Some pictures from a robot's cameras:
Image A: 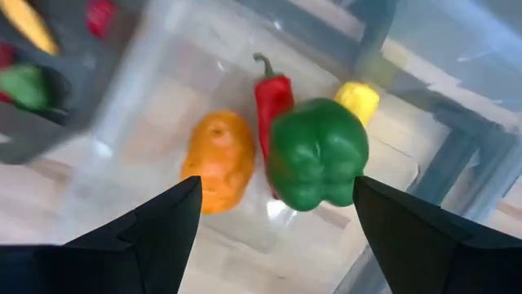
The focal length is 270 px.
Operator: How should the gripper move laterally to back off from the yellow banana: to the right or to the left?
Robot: right
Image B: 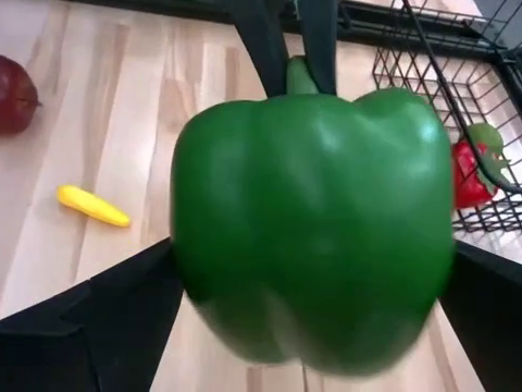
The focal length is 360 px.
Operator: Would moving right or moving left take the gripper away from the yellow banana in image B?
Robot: right
